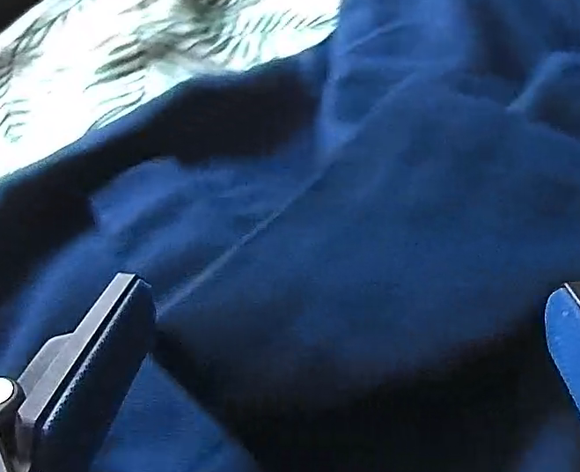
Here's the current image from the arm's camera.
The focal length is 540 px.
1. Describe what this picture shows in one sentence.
A gripper with two blue-padded fingers is held over a rumpled dark blue piece of cloth, with a pale, dark-marked patterned surface behind it.
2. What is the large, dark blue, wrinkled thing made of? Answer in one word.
Fabric
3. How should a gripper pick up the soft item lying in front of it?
Pinch a raised fold or edge gently and lift slowly so it doesn't slip.
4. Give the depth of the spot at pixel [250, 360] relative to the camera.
about 0.128 m
